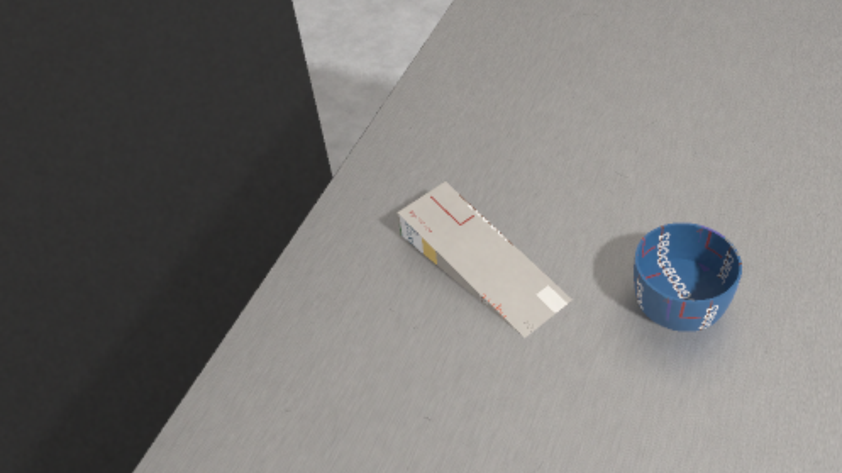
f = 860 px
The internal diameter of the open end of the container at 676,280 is 7.9 centimetres.
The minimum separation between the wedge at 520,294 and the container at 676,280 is 5.2 centimetres.
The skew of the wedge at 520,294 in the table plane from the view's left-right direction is 50°.
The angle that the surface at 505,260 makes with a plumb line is 80°.
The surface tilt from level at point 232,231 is 90°.
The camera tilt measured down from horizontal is 47°.
